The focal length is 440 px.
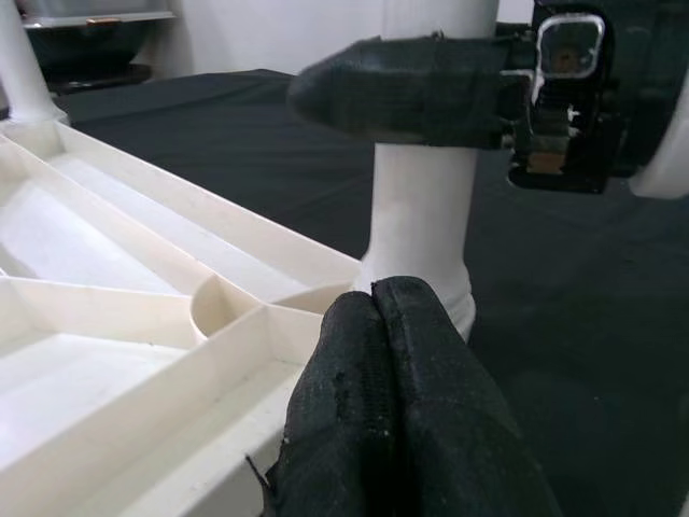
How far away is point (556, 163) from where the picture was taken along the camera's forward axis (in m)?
0.120

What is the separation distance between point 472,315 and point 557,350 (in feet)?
0.212

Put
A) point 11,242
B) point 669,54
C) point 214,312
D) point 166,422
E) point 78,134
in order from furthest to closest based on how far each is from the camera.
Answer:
point 78,134 > point 11,242 > point 214,312 > point 166,422 > point 669,54

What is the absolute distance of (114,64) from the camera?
2.966ft

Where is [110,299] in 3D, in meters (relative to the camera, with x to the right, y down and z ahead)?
(-0.109, 0.018, 0.200)

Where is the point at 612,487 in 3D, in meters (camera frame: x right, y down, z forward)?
(0.092, 0.078, 0.152)

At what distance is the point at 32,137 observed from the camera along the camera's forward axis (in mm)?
392

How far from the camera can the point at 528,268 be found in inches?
10.62

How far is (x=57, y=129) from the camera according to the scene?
1.337 ft

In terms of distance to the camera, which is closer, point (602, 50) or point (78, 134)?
point (602, 50)

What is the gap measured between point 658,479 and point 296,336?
0.139m

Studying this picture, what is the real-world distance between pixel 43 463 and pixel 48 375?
7.8 centimetres

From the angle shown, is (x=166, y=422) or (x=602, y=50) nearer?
(x=602, y=50)

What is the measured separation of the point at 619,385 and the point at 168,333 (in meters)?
0.200

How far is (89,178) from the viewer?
353 mm

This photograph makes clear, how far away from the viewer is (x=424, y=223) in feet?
0.505

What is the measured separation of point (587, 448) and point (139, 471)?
0.159 metres

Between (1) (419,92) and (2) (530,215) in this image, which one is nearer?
(1) (419,92)

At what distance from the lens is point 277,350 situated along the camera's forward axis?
0.577 ft

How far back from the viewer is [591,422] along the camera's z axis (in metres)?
0.174

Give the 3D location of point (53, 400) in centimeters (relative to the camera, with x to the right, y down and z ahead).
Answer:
(-11.7, 5.5, 17.4)

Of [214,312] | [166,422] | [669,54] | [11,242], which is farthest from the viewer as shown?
[11,242]

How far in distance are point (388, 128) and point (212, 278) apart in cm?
11.0
